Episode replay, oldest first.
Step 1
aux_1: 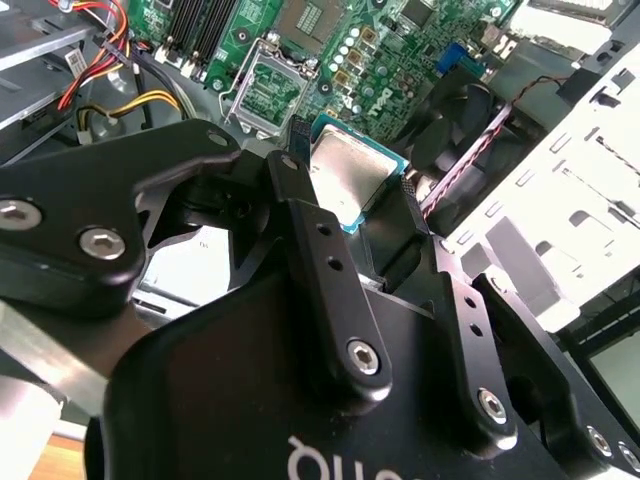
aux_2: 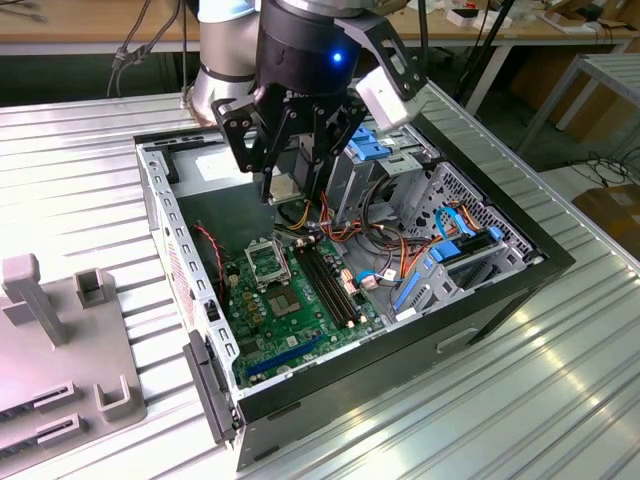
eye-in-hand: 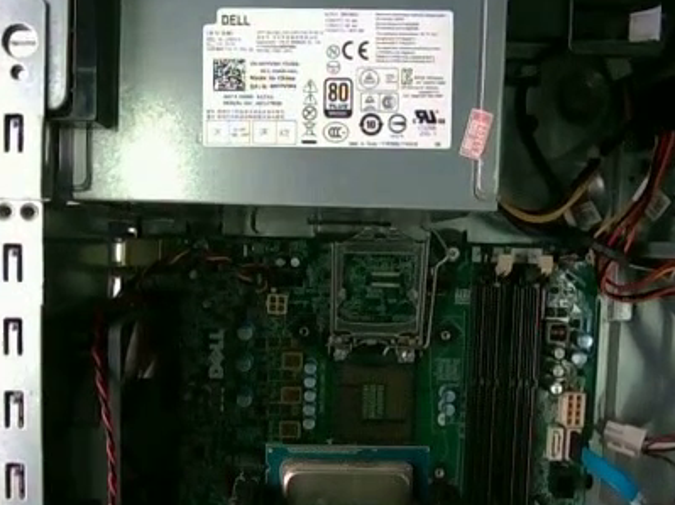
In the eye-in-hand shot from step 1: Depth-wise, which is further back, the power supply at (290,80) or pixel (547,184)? pixel (547,184)
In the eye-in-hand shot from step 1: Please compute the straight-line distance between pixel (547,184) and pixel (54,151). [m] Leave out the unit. 0.257
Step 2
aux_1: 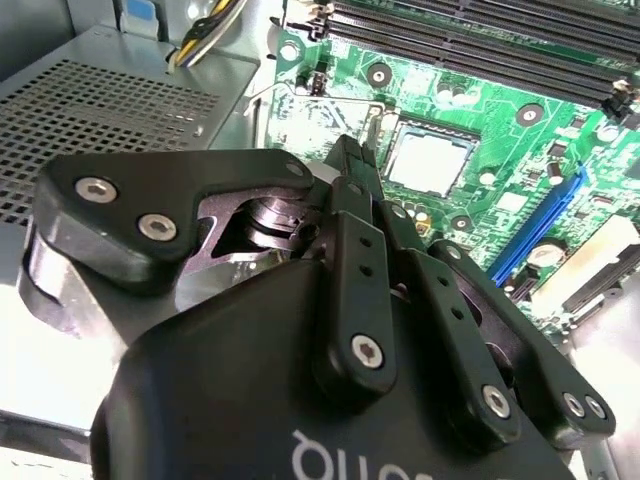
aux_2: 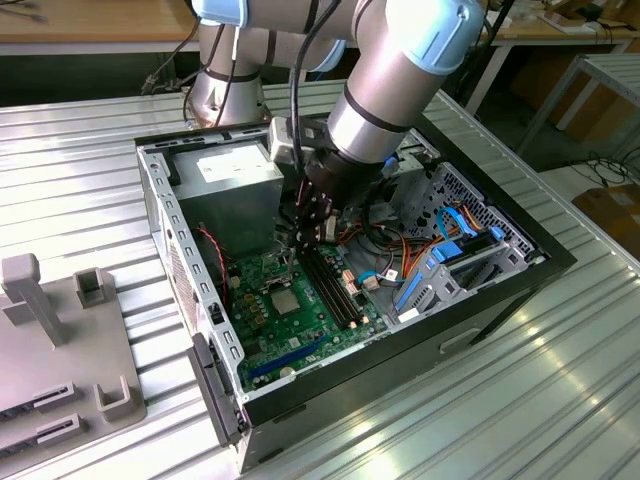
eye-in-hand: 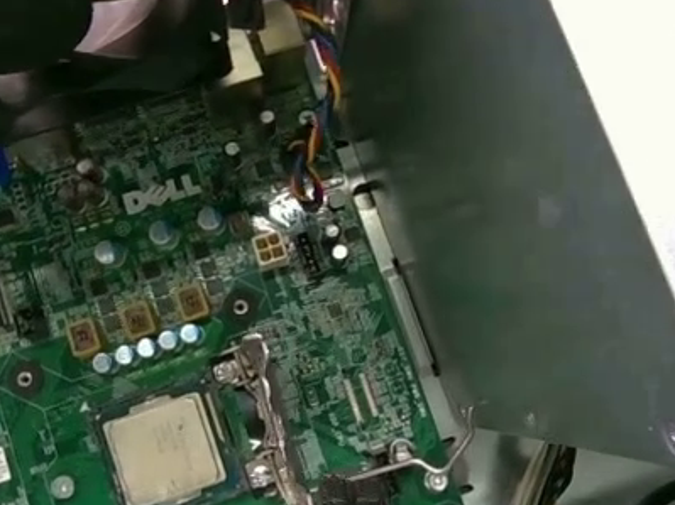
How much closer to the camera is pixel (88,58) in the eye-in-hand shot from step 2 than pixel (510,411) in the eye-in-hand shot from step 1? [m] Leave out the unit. 0.177
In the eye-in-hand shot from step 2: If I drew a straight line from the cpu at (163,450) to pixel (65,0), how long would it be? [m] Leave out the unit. 0.136
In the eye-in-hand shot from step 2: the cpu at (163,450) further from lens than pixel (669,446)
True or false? true
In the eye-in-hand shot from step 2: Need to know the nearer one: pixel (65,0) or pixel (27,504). pixel (65,0)
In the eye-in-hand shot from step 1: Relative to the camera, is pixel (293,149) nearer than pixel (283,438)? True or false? true
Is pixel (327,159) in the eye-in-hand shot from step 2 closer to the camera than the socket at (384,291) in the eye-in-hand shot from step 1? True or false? true
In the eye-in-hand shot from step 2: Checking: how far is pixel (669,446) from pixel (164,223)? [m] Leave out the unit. 0.167
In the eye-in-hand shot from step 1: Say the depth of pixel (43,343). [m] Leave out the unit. 0.196
